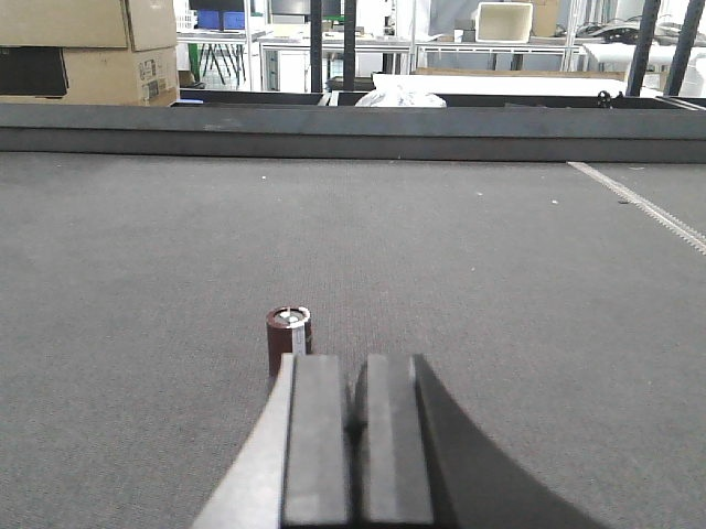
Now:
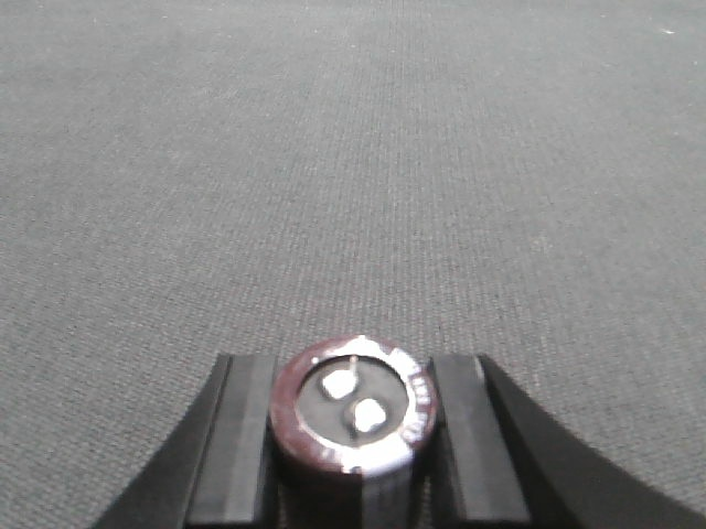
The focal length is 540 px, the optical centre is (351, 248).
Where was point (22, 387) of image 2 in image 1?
[218, 338]
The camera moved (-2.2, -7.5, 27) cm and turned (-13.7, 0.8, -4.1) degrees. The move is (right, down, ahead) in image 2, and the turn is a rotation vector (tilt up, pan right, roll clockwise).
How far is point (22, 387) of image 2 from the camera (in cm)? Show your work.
Same point in image 1: (218, 338)
Lens distortion: small
With the camera's turn undone = (218, 338) rotated by (13.7, -0.8, 4.1) degrees = (210, 198)
Disparity in y = 198 - 387 = -189 px
Pixels from centre = 198 - 248 = -50 px
Depth = (focal length * move down - pixels from centre * move ahead) / disparity = (540 * (-7.5) - (-50) * 27) / (-189) = (-4050 - (-1350)) / (-189) = -2700 / (-189) = 14.3 cm
